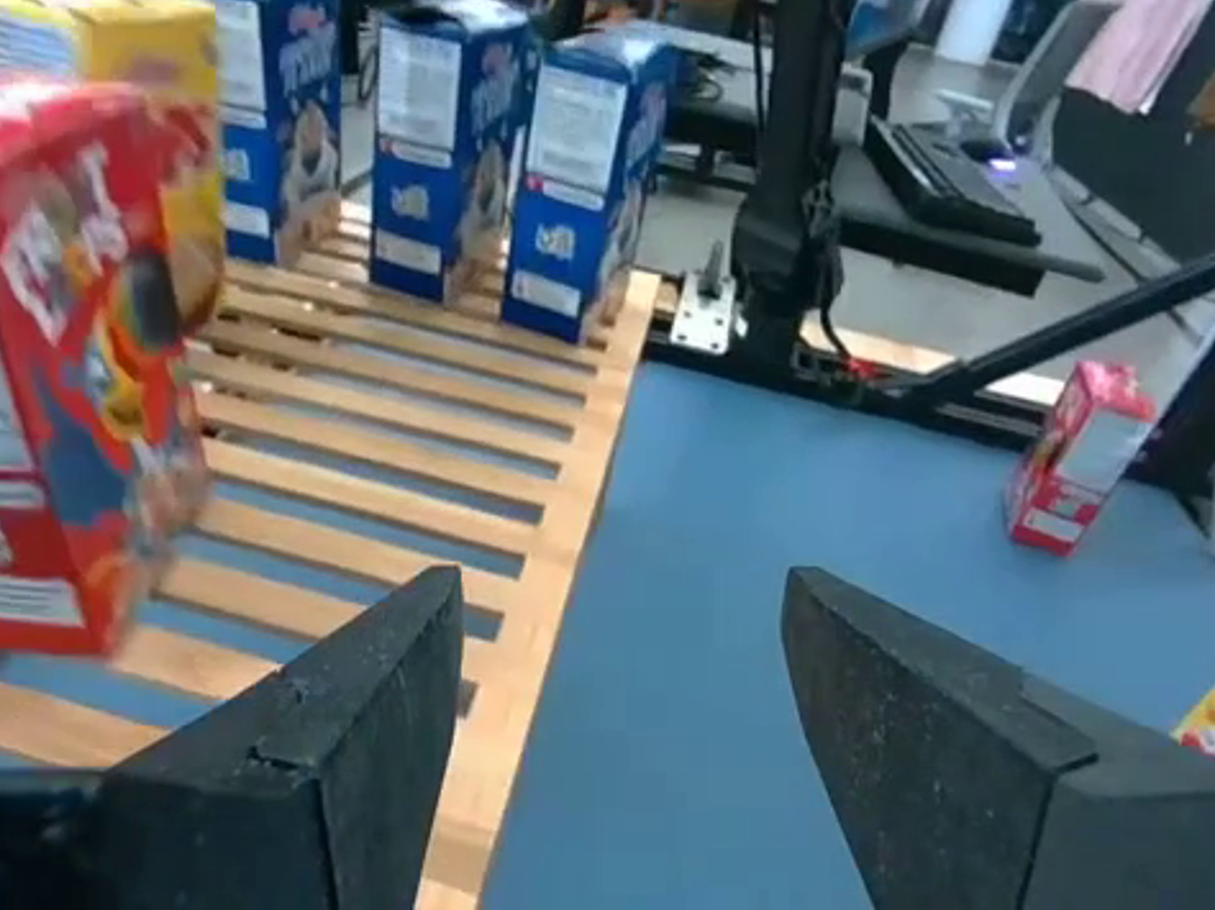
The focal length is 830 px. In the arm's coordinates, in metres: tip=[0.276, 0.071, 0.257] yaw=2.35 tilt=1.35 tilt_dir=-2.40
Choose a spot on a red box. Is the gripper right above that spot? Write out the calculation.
Red box: at (8, 372)
Spot straight below the gripper: below the image
Offset right in the image ≈ -0.111 m
Offset up in the image ≈ 0.056 m
Image right, in the arm's axes = (cos(yaw), sin(yaw)) = (cos(2.35), sin(2.35)) = (-0.703, 0.711)
Image up, in the arm's axes = (-sin(yaw), cos(yaw)) = (-0.711, -0.703)
Move = offset right × image right + offset up × image up = -0.111 × (-0.703, 0.711) + 0.056 × (-0.711, -0.703) = (0.038, -0.118) m
Goal = tip + move = (0.276, 0.071) + (0.038, -0.118) = (0.314, -0.047) m
Distance to move = √(0.038² + (-0.118)²) = 0.124 m
Lined up (within 0.02 m)? 0.124 ≥ 0.02, so no
